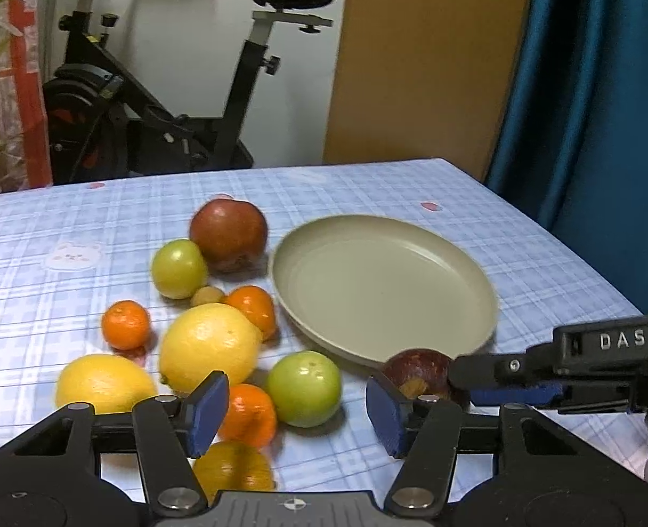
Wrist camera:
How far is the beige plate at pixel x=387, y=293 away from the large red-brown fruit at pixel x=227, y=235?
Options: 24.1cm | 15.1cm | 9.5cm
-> 15.1cm
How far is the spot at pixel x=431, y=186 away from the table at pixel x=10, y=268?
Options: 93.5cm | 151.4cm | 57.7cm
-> 57.7cm
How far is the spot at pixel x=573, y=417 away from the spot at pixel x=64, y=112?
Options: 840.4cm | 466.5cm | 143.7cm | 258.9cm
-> 143.7cm
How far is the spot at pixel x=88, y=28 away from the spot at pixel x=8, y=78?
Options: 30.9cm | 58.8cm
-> 30.9cm
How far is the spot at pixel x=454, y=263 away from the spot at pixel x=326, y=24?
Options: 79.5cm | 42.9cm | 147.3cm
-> 79.5cm
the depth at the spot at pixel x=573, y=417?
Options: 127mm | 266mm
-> 266mm
